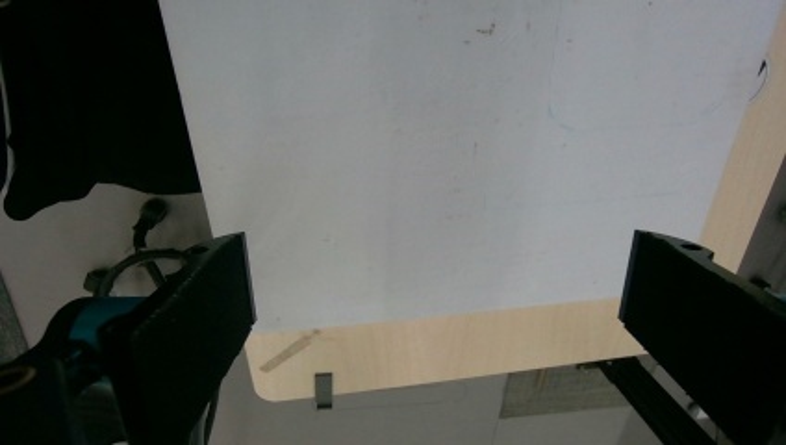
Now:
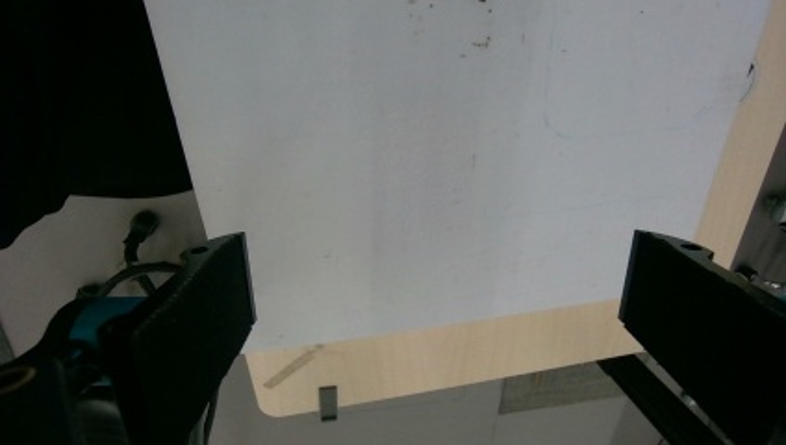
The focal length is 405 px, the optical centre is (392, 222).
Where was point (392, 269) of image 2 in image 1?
[390, 256]
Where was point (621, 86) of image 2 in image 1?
[627, 79]
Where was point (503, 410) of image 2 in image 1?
[504, 414]
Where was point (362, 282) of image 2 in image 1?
[360, 268]
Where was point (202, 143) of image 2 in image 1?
[207, 121]
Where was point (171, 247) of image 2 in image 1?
[178, 234]
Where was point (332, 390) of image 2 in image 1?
[328, 377]
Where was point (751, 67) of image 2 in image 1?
[763, 65]
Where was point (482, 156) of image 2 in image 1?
[484, 145]
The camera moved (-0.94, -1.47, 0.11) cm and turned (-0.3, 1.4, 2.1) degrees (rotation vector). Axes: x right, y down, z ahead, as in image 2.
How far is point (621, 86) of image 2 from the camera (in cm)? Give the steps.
In image 1: (627, 79)
Lens distortion: small
Corrected for the turn = (627, 79) rotated by (0.3, -1.4, -2.1) degrees = (609, 70)
Disparity in y = 70 − 86 = -16 px
Pixels from centre = 70 − 222 = -152 px
Depth = (focal length × move down − pixels from centre × move ahead) / disparity = (405 × (-1.47) − (-152) × 0.11) / (-16) = (-595.35 − (-16.72)) / (-16) = -578.63 / (-16) = 36.2 cm
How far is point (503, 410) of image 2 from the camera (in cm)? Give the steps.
In image 1: (504, 414)
Lens distortion: small
Corrected for the turn = (504, 414) rotated by (0.3, -1.4, -2.1) degrees = (500, 406)
Disparity in y = 406 − 410 = -4 px, too small to triangulate
Estimated depth ≈ 151.2 cm
